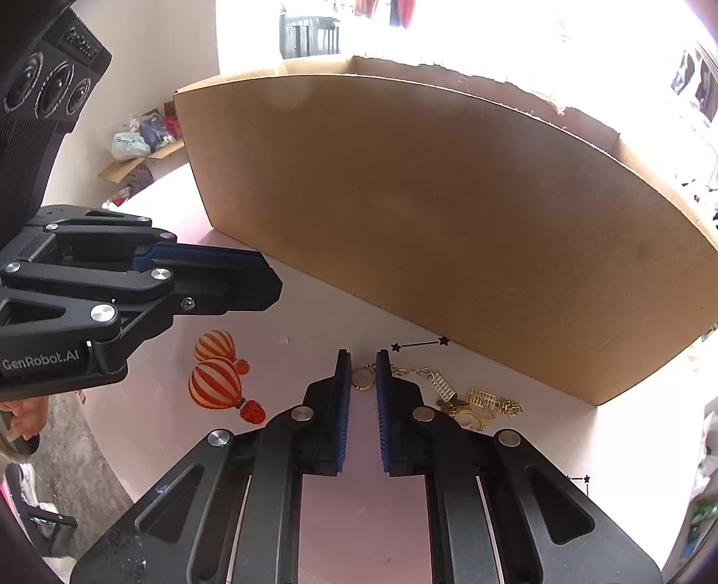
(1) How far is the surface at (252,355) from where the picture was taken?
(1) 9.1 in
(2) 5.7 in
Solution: 2
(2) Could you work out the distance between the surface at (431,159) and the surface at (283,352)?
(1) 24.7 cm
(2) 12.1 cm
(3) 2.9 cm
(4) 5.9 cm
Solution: 2
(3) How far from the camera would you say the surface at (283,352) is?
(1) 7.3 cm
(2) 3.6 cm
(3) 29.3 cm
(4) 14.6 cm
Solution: 4
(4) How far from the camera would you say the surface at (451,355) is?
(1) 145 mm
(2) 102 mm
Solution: 1
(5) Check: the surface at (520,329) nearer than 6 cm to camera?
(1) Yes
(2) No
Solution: 2
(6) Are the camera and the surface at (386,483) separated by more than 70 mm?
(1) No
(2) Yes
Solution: 2
